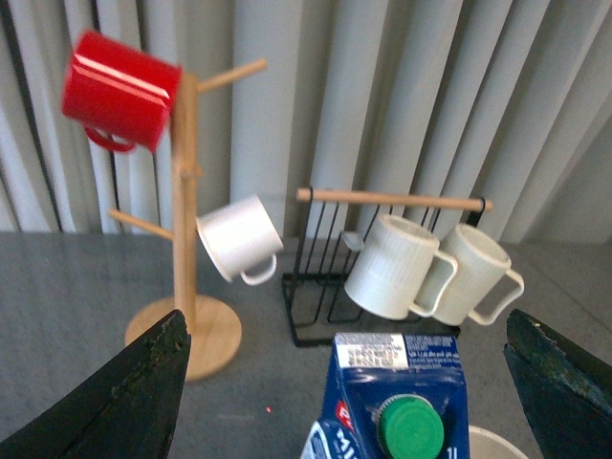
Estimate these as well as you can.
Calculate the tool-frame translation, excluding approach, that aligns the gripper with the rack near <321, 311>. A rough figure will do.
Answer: 1 centimeter right / 28 centimeters down.
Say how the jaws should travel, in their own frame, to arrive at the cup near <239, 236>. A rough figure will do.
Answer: Go 7 centimeters left, 12 centimeters down and 24 centimeters forward.
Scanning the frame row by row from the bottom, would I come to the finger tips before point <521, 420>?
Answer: No.
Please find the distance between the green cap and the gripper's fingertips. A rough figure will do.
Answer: ~11 centimeters.
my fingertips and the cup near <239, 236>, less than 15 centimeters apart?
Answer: No.
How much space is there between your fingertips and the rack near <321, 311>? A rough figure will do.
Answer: ~42 centimeters.
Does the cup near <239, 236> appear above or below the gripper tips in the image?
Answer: In the image, the cup near <239, 236> is above the gripper tips.
